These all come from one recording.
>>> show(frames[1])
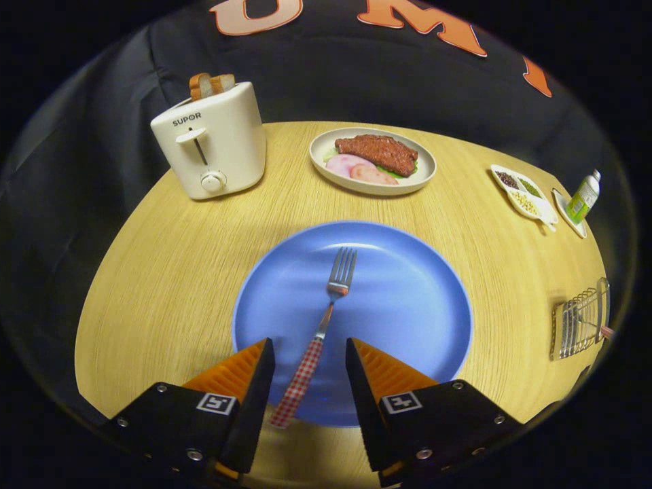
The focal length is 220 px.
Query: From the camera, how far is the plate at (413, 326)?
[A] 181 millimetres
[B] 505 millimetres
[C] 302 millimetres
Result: A
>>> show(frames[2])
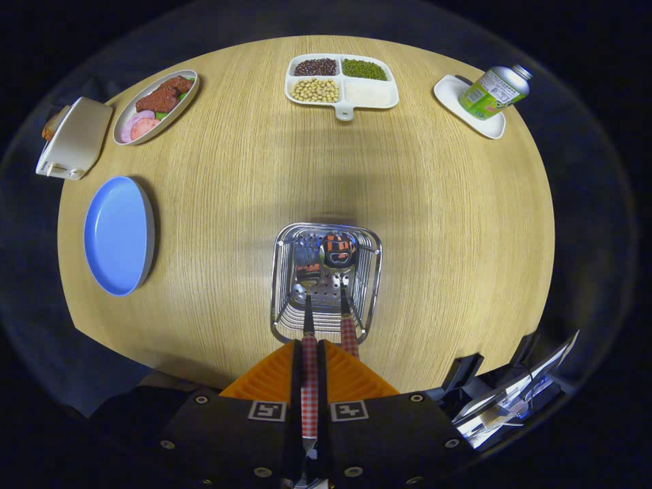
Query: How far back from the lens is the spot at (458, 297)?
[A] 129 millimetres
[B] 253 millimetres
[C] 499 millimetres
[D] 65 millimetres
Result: B
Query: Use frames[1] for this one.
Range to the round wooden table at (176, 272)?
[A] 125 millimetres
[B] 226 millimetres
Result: B
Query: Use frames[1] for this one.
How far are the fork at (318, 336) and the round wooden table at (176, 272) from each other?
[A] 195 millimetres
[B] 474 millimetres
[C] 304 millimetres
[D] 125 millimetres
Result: A
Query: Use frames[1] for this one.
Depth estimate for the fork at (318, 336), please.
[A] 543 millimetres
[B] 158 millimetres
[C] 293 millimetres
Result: B
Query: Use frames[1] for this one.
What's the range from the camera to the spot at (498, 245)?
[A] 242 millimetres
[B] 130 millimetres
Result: A
